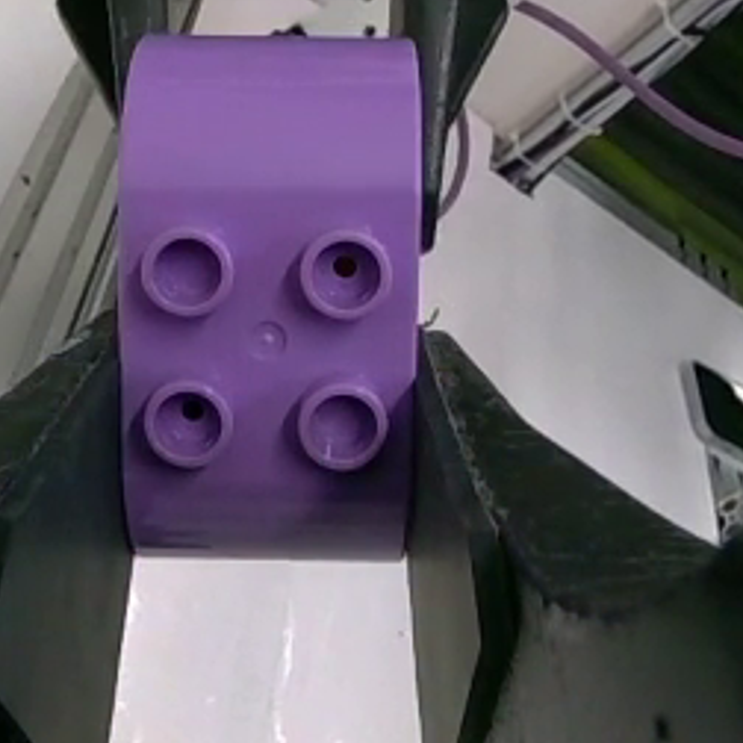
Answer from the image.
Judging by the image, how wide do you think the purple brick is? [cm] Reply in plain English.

It's about 3.2 cm across.

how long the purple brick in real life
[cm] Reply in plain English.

My estimate is 5.8 cm.

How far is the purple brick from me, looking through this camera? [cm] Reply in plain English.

About 12.3 cm.

